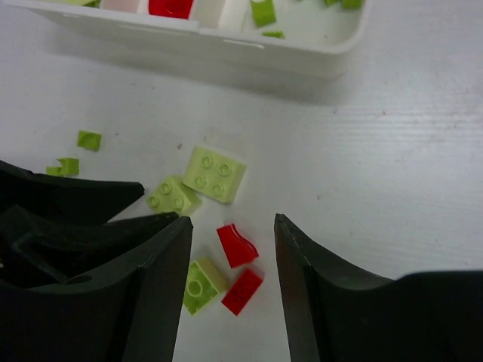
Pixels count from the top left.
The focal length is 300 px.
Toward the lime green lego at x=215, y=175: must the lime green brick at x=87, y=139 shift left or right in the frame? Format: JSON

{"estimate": "right"}

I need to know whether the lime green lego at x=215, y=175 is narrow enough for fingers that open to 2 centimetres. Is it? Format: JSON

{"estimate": false}

